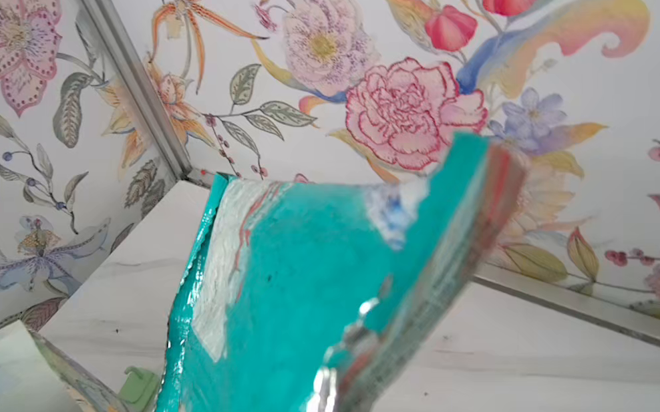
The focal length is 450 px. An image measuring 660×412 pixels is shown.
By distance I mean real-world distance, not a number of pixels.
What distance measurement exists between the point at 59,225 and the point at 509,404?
2.129 feet

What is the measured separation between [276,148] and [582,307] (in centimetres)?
41.8

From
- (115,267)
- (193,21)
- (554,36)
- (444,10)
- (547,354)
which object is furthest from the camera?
(115,267)

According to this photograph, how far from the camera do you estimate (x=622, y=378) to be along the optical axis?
1.466ft

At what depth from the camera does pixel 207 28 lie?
0.575 meters

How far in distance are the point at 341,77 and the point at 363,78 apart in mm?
27

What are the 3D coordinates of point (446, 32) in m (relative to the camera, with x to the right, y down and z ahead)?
(0.100, -0.144, 0.433)

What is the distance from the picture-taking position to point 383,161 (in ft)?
1.876

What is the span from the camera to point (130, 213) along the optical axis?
76.5 centimetres

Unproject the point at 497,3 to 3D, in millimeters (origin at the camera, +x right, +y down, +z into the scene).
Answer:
(131, -152, 399)

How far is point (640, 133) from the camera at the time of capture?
1.350 feet

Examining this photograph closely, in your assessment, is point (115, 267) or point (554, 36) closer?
point (554, 36)

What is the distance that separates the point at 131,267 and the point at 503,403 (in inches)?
20.52

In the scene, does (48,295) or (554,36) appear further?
(48,295)

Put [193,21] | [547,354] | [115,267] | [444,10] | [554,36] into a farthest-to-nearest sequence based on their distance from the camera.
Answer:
1. [115,267]
2. [193,21]
3. [547,354]
4. [444,10]
5. [554,36]

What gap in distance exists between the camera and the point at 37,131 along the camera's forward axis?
0.599 metres

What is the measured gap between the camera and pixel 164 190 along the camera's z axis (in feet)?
2.698

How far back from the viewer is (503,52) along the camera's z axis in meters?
0.423

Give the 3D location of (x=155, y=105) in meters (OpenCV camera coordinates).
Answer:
(-0.296, -0.156, 0.729)

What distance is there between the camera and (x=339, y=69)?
0.519 m

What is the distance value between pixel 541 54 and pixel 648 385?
0.293m

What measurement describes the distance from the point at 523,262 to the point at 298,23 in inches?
14.22

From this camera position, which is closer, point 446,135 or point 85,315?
point 446,135
